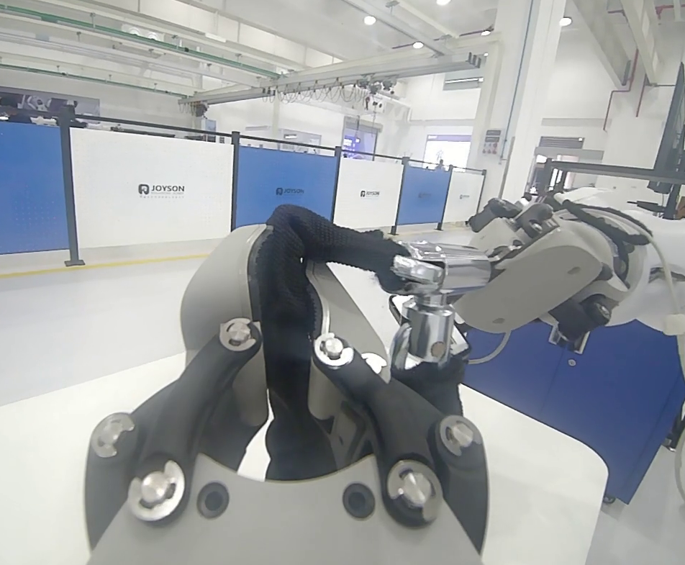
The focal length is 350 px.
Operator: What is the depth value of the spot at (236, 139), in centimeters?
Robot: 316.5 cm
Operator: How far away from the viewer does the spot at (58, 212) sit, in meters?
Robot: 2.280 m
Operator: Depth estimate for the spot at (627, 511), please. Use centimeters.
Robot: 121.5 cm
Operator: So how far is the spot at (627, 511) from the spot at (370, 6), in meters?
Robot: 5.894 m
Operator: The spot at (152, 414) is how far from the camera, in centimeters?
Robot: 7.3 cm
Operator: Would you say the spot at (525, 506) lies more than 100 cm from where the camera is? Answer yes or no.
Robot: no
